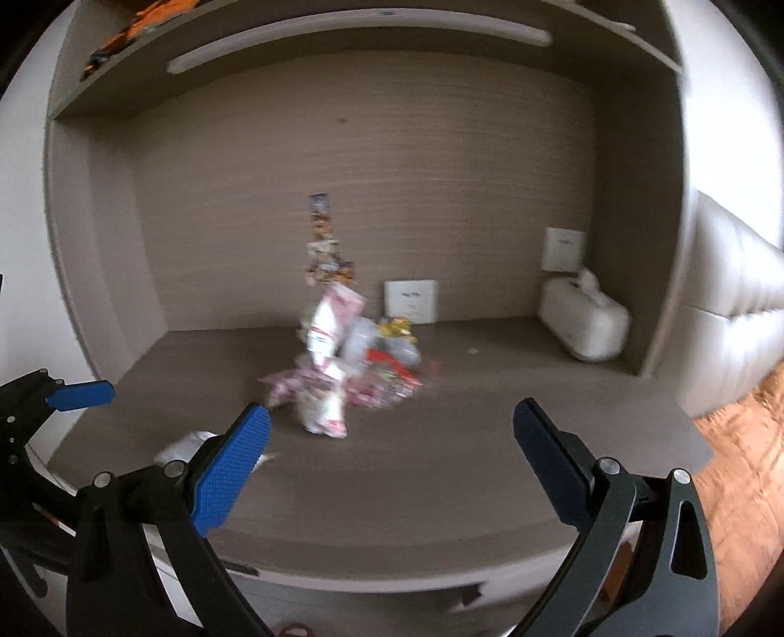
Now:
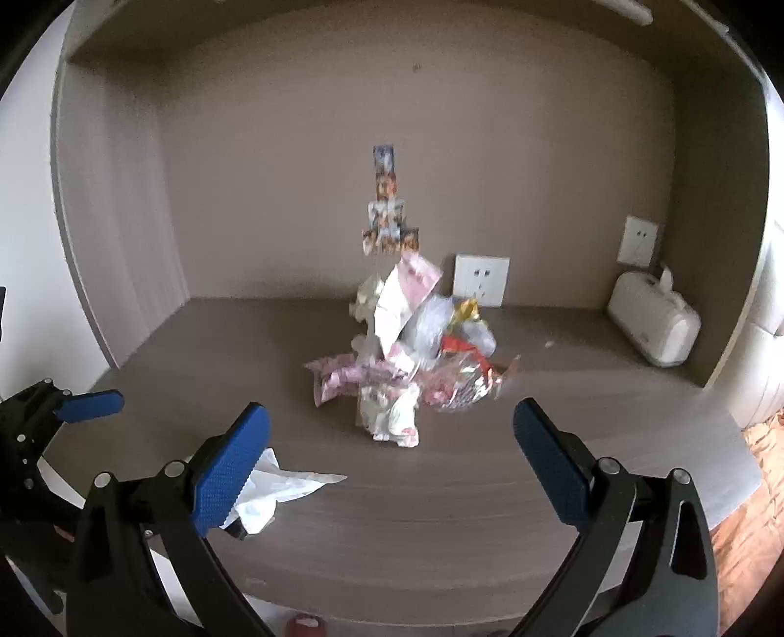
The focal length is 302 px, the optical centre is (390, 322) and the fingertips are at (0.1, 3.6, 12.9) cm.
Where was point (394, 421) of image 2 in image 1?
[322, 416]
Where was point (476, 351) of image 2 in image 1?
[394, 360]
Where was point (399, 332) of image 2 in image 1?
[333, 349]
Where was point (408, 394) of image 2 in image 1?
[335, 395]
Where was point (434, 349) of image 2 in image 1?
[361, 360]
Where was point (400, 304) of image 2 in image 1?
[330, 325]
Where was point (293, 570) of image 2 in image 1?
[245, 532]
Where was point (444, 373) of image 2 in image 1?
[369, 379]
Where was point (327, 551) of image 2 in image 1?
[276, 518]
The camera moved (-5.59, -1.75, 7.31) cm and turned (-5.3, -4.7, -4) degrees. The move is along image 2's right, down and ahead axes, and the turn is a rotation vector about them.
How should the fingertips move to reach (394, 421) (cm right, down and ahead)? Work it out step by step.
Same point in image 1: (322, 416)
Lens distortion: too large to triangulate
Depth ~ 24.1 cm
Right of the camera ~ 0.3 cm
Down from the camera ~ 8.2 cm
Offset = (right, down, depth) - fingertips = (0.3, 8.2, 24.1) - (0.1, 3.6, 12.9) = (0.2, 4.6, 11.2) cm
Would closing now pinch that exact spot? no
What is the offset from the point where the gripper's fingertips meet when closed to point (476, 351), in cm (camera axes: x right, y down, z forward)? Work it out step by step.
Same point in image 1: (394, 360)
Lens distortion: small
Corrected for the turn = (394, 360) rotated by (5.3, 4.7, 4) degrees = (417, 333)
Parallax in x = 417 - 476 = -59 px
Pixels from centre = 417 - 390 = 27 px
Depth = (focal length * move right - pixels from centre * move ahead) / parallax = (302 * (-5.59) - 27 * 7.31) / (-59) = (-1688.18 - 197.37) / (-59) = -1885.55 / (-59) = 32.0 cm
Right of the camera ~ 9.3 cm
Down from the camera ~ 3.2 cm
Offset = (right, down, depth) - fingertips = (9.3, 3.2, 32.0) - (0.1, 3.6, 12.9) = (9.2, -0.4, 19.1) cm
Would closing now pinch that exact spot? no
